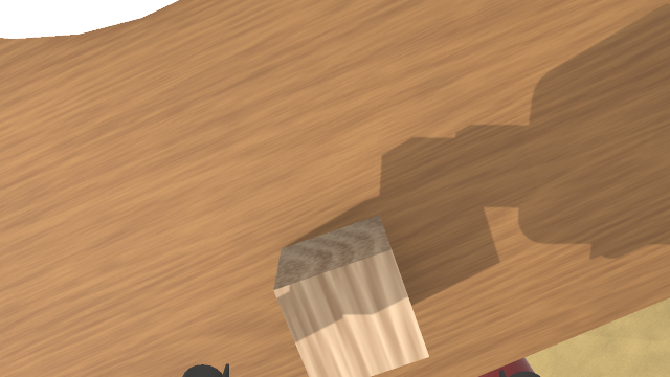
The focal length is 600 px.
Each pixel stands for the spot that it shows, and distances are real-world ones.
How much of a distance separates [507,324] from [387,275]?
66 millimetres

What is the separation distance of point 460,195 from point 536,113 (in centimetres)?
3.5

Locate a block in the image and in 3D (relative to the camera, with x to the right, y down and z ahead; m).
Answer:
(348, 303), at (0.004, 0.032, 0.169)

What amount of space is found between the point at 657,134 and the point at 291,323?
13.2 centimetres

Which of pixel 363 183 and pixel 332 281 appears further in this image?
pixel 363 183

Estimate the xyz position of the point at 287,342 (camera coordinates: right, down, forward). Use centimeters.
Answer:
(-1.6, 5.4, 21.0)

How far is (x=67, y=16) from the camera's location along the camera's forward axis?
0.550 feet

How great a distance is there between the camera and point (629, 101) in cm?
19.3

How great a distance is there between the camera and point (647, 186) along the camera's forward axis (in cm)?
20.0

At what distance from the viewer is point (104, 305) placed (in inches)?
8.05

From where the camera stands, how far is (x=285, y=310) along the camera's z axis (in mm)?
169

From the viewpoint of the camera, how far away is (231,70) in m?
0.187

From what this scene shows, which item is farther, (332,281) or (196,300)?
(196,300)

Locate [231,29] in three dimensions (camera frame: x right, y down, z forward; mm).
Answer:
(-31, -48, 185)

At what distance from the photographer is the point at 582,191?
19.9 cm

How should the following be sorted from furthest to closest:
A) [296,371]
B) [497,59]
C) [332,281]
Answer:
[296,371]
[497,59]
[332,281]

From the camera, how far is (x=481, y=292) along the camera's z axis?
0.207m

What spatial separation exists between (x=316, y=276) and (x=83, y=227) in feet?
0.276
